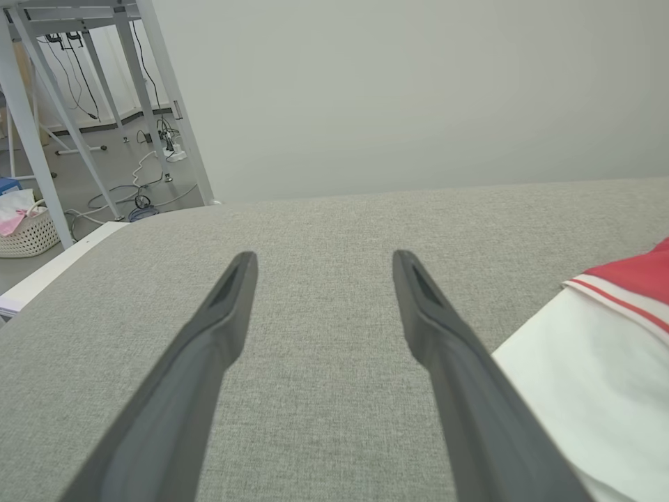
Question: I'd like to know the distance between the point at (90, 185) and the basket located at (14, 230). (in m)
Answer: 0.721

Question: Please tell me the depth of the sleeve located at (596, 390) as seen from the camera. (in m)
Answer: 0.188

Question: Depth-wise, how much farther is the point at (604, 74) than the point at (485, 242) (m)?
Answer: 0.230

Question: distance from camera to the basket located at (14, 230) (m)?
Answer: 1.034

